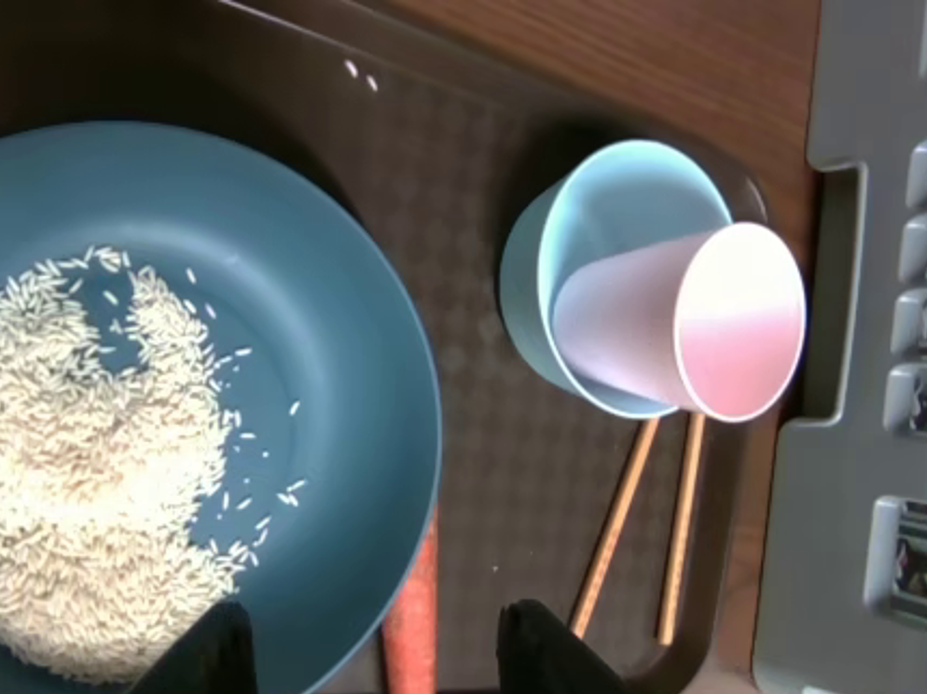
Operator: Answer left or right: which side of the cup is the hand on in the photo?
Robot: left
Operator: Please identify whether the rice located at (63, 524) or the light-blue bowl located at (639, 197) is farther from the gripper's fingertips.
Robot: light-blue bowl
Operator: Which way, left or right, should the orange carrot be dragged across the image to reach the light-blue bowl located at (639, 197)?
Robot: right
